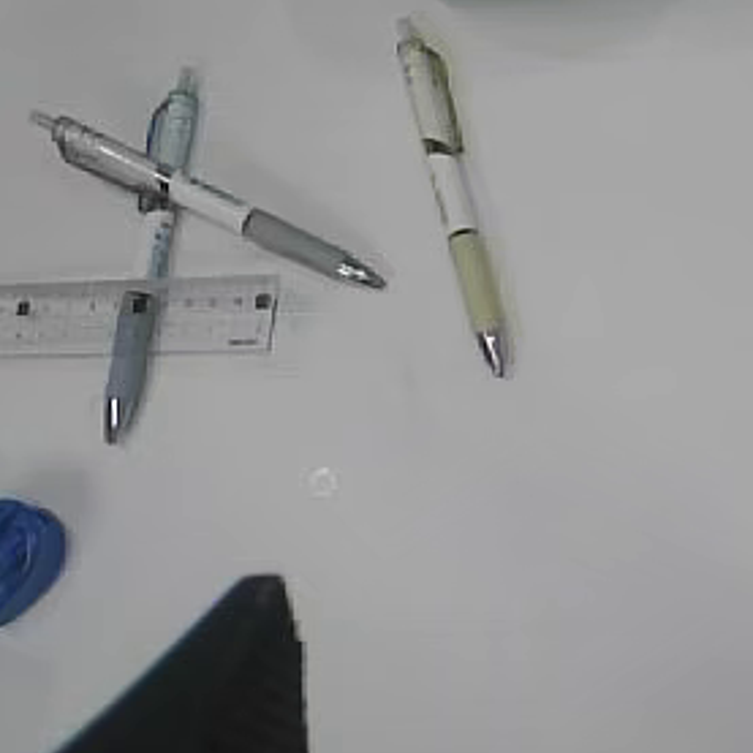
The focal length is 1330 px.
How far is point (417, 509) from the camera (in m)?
0.465
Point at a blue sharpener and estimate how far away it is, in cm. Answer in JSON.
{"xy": [1, 555], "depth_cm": 46.8}
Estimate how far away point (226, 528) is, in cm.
47.4
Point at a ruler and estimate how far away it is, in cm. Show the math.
Pixel: (213, 313)
Edge pixels: (86, 284), (87, 355)
Span in the image = √((87 - 86)² + (355 - 284)²) = 71 px
Physical span ≈ 2.8 cm
Distance = focal length × physical span / span in the image = 1330 × 2.8 / 71 = 52.5 cm
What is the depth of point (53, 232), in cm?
52.2
